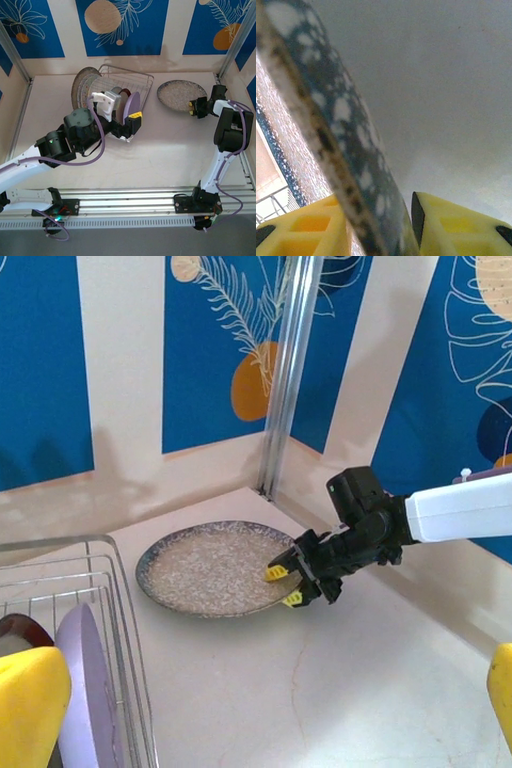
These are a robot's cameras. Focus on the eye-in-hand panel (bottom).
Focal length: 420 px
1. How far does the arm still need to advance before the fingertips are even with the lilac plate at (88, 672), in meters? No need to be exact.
0.17 m
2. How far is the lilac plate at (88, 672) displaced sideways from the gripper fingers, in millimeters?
Left by 144 mm
